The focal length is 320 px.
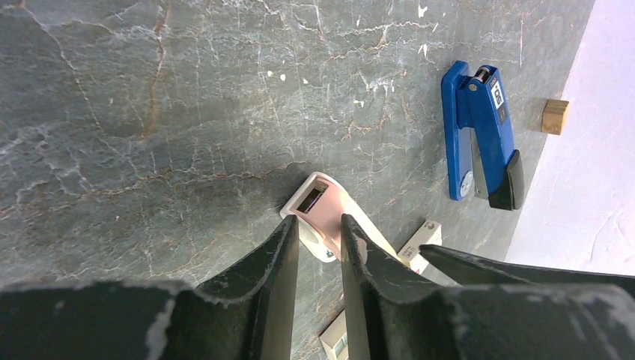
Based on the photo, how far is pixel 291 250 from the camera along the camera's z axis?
0.112 m

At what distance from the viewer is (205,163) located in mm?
128

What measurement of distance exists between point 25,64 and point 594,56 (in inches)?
33.15

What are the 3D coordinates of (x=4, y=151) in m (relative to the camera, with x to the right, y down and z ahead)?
(-0.084, -0.008, 0.085)

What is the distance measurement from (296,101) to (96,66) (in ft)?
0.260

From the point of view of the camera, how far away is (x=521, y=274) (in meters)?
0.168

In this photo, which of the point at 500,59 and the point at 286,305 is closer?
the point at 286,305

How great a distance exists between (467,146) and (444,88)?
82 millimetres

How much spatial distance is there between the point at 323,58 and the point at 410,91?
0.294 ft

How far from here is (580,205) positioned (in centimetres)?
65.1

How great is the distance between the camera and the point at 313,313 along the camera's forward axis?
0.712 feet

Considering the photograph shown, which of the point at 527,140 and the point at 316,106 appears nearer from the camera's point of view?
the point at 316,106

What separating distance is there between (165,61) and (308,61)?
6.4 centimetres

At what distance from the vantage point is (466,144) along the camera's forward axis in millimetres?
306

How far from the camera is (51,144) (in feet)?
0.299

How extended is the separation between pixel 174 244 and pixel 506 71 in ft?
1.229

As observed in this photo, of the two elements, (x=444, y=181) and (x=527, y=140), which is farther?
(x=527, y=140)

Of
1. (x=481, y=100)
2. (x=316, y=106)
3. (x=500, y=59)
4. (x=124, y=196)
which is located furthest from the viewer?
(x=500, y=59)

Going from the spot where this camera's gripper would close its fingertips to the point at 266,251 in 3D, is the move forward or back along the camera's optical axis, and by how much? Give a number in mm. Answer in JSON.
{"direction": "back", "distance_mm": 51}

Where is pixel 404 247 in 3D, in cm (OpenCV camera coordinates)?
(7.4, 5.9, 29.1)

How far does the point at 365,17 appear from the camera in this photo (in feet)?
0.551

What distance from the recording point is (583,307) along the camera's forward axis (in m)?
0.033

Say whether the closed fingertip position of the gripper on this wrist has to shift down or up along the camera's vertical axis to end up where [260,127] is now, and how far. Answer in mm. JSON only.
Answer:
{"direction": "up", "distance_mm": 42}

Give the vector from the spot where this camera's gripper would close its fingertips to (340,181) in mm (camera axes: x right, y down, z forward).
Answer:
(13, -18, 46)

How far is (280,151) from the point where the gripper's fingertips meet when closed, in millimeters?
37

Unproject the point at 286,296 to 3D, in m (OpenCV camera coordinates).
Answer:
(-0.011, 0.034, 0.095)

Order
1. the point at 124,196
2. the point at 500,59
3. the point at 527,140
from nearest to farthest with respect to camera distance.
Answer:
the point at 124,196
the point at 500,59
the point at 527,140
